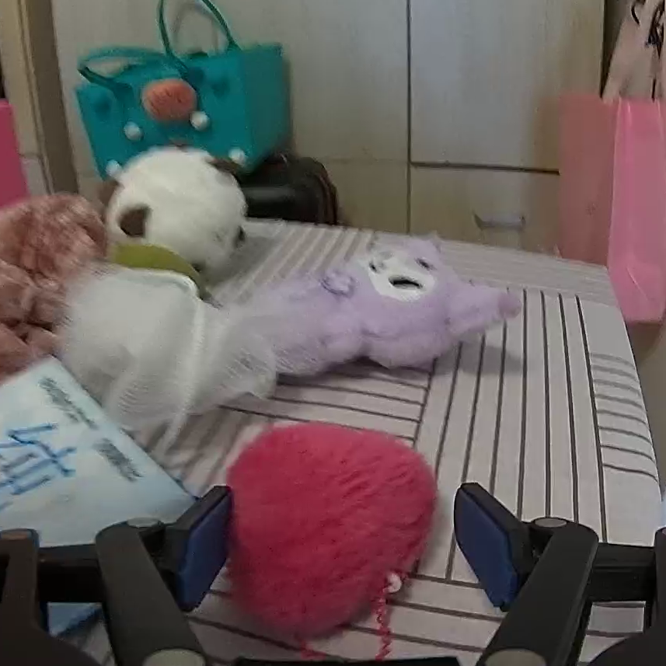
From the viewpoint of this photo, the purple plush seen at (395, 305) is 9.0 inches away.
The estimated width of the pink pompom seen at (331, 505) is 1.8 inches.
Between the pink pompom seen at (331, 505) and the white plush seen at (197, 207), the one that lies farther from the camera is the white plush.
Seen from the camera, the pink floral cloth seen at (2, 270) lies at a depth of 8.9 inches.
